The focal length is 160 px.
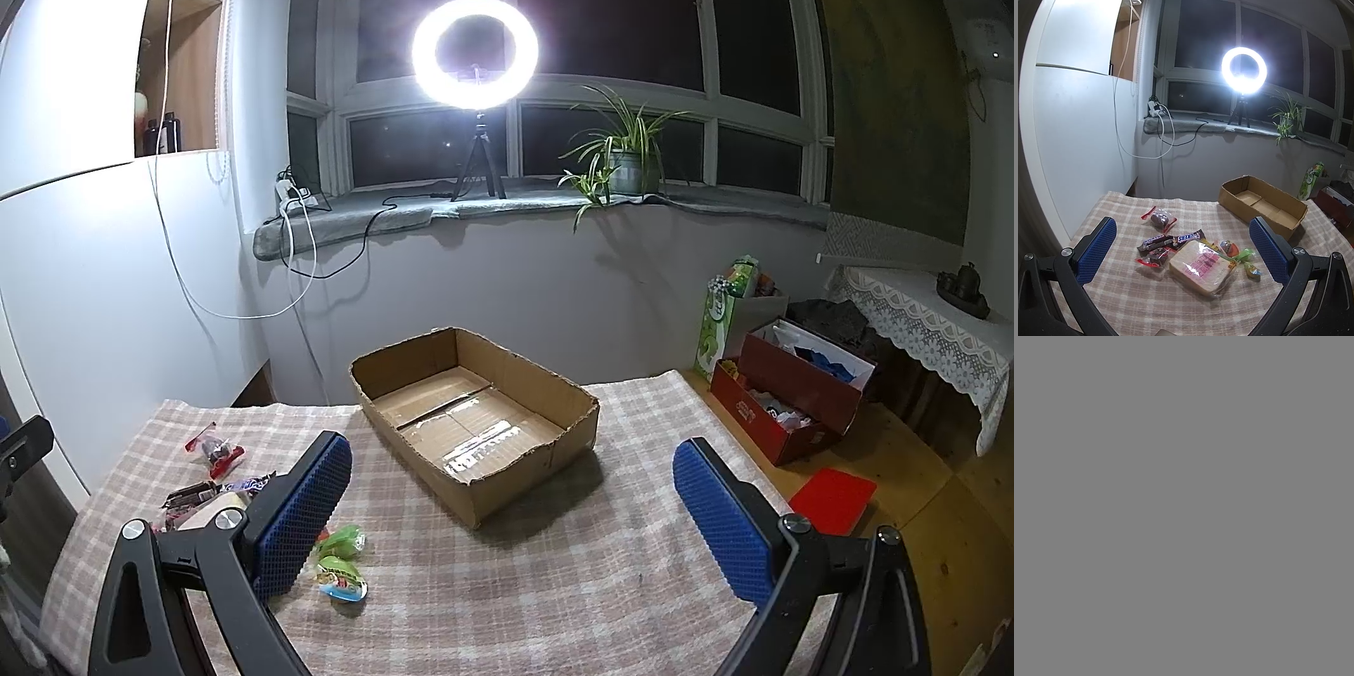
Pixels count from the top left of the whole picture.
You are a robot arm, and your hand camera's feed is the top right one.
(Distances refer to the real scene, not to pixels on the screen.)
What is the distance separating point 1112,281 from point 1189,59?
164.2 cm

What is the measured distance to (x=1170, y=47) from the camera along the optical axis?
3.905 feet

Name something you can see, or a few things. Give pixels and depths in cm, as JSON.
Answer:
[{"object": "wrapped sandwich", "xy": [1201, 268], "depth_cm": 23.3}, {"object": "white cabinet", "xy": [1082, 116], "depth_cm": 32.8}, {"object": "dark red-wrapped sweet", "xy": [1153, 258], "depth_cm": 25.5}]

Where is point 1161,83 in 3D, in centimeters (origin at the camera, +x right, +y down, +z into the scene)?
(-22.6, -79.0, 133.1)

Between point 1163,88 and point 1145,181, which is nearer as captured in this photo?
point 1145,181

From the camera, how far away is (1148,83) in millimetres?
839

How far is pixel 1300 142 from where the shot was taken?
790 mm

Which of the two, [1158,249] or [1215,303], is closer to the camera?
[1215,303]

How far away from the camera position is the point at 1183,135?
80.4 cm

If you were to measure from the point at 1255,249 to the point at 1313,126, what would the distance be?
6.469ft

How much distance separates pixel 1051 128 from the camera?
0.22 metres

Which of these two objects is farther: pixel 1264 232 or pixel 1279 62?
pixel 1279 62

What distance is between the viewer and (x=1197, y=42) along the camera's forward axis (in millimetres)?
1193

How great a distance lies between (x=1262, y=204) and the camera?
18.90 inches

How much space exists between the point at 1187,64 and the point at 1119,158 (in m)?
1.20

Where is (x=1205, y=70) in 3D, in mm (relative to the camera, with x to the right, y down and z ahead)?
(188, -927, 1303)

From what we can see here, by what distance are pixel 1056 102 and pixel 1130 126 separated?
480 mm

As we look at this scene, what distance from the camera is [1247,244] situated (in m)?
0.33
